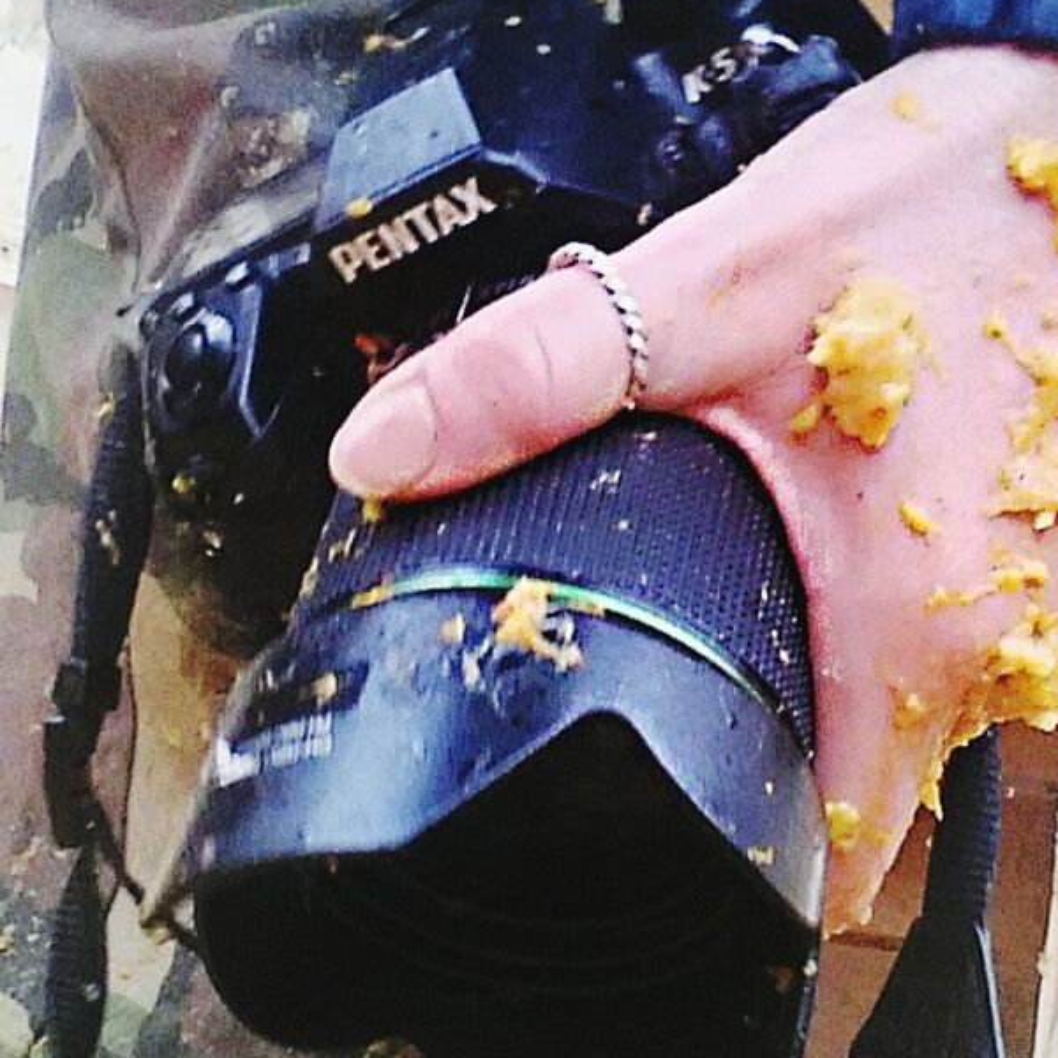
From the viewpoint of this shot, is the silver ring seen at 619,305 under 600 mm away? Yes.
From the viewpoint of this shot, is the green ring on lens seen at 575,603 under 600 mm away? Yes.
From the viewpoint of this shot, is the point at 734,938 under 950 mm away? Yes.
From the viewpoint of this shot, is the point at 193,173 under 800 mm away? Yes.
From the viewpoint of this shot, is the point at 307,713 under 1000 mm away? Yes.
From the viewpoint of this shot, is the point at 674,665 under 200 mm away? No.
